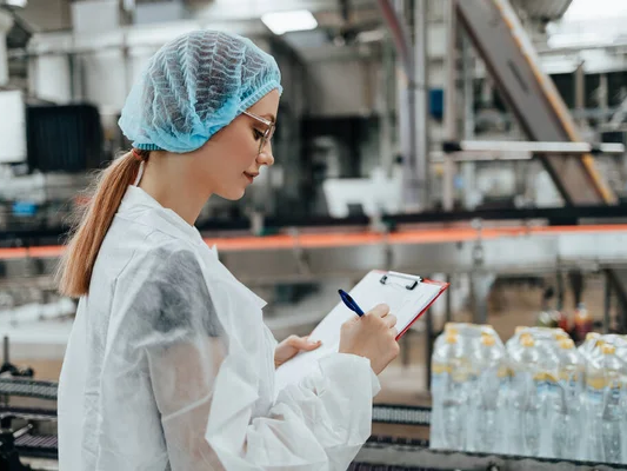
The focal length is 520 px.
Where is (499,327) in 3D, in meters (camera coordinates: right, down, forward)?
(1.95, 0.97, 5.57)

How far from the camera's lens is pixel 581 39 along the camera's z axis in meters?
6.97

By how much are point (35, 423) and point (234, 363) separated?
1.13 m

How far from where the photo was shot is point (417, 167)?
4293 mm

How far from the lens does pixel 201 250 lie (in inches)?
34.1

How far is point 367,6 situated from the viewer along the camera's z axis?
700 centimetres

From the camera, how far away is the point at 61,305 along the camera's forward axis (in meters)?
6.19

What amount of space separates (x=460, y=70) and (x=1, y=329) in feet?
21.7

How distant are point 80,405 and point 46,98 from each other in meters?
7.33

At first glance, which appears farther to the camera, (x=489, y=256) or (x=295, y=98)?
(x=295, y=98)

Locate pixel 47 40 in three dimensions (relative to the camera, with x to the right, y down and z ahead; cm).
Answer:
(-360, -263, 699)

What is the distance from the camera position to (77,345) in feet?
3.11

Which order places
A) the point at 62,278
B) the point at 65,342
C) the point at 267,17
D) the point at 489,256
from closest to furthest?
the point at 62,278 < the point at 489,256 < the point at 65,342 < the point at 267,17

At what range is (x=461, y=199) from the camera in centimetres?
843

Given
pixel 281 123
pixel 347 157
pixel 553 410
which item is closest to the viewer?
pixel 553 410

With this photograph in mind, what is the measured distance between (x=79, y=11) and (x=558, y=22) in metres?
6.51

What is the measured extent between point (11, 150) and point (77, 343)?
581 cm

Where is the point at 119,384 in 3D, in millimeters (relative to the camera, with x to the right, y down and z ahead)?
(-298, 228, 796)

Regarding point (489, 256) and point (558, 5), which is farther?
point (558, 5)

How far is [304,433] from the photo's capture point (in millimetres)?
813

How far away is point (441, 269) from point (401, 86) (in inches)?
76.8

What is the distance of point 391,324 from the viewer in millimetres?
946

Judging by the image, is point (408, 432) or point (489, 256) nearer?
point (408, 432)
